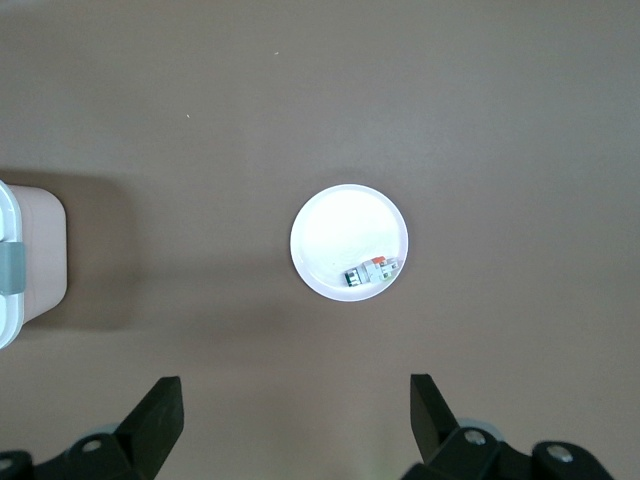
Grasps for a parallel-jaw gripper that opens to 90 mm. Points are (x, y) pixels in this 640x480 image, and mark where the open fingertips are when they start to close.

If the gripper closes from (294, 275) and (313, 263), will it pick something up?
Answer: Yes

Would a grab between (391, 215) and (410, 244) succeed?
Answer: No

